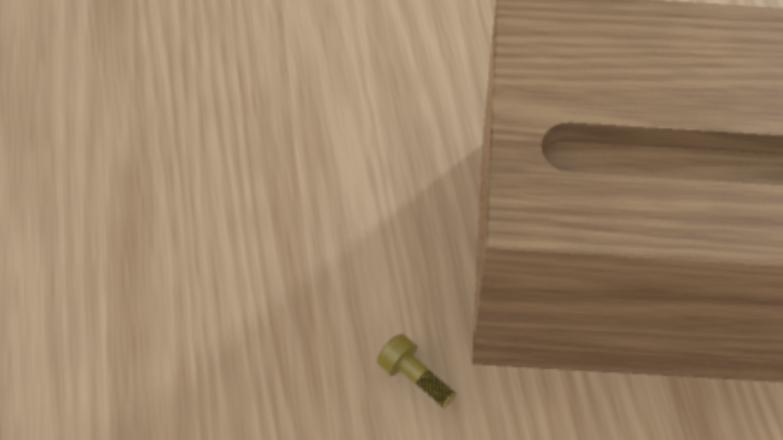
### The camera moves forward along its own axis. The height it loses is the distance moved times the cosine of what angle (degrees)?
29

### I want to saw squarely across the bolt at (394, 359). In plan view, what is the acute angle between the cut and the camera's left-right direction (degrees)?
43

